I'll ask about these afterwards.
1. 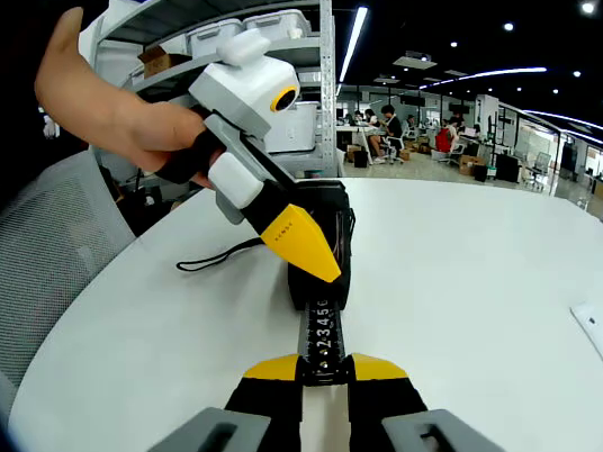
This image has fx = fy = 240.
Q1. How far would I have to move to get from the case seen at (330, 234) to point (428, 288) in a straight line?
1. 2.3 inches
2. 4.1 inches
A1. 2. 4.1 inches

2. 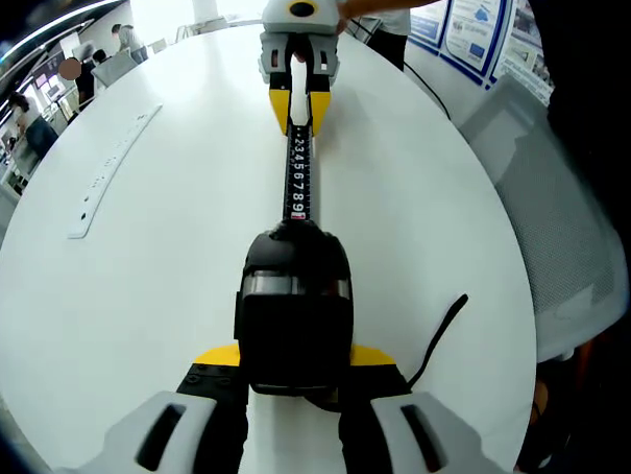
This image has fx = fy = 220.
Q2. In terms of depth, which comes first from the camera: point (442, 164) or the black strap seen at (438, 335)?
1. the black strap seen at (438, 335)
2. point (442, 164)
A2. 1. the black strap seen at (438, 335)

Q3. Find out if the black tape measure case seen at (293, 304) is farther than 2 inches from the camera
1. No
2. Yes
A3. 2. Yes

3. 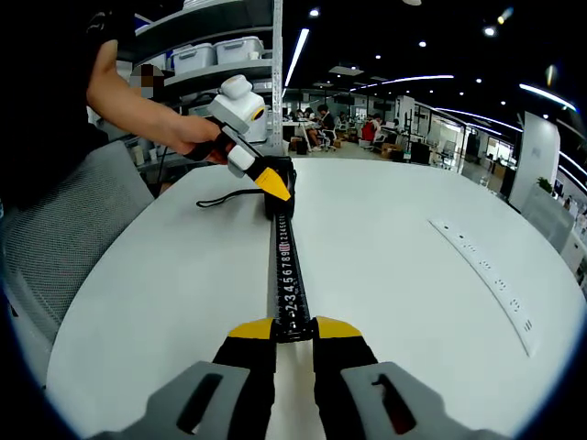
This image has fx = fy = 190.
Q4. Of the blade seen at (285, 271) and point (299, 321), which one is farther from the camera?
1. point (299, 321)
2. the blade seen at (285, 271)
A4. 2. the blade seen at (285, 271)

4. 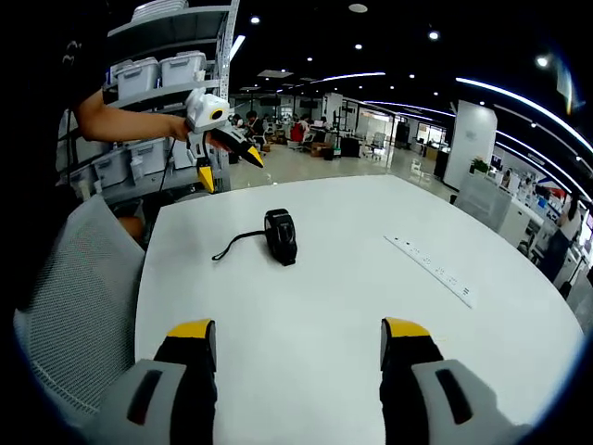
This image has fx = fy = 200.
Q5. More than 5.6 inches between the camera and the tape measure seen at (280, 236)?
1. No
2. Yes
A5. 2. Yes

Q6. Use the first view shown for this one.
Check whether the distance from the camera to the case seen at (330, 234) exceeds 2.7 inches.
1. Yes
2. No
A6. 1. Yes

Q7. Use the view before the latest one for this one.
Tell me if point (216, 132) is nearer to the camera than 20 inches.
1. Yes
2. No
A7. 1. Yes

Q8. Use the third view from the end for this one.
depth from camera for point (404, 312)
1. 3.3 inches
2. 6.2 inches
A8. 2. 6.2 inches

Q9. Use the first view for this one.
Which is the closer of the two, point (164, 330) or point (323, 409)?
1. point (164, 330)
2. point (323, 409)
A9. 2. point (323, 409)

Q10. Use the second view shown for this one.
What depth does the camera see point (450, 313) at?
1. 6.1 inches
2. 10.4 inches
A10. 1. 6.1 inches

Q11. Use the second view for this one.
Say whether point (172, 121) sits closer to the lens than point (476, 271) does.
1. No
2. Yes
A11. 1. No

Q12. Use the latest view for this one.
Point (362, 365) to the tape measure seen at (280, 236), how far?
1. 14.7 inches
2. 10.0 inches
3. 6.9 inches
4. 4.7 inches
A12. 2. 10.0 inches

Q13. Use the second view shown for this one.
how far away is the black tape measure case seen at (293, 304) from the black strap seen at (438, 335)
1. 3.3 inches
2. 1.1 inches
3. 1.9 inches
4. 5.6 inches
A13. 4. 5.6 inches

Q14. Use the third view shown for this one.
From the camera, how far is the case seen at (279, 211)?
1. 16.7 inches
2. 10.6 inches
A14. 2. 10.6 inches

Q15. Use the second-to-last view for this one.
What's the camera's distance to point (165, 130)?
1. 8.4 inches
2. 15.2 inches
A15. 1. 8.4 inches

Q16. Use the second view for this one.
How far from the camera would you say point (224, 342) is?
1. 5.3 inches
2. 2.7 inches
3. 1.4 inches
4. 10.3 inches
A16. 1. 5.3 inches

